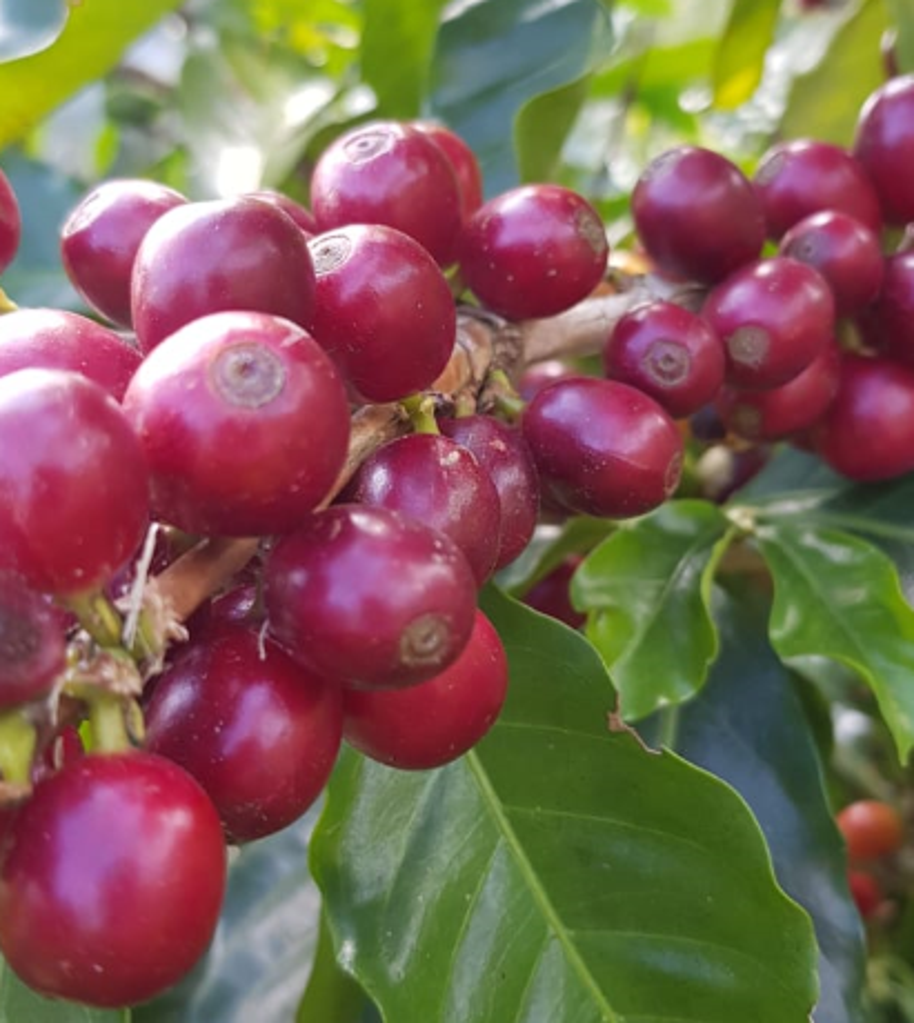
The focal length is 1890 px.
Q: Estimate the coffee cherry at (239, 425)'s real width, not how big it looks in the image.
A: 0.014 m
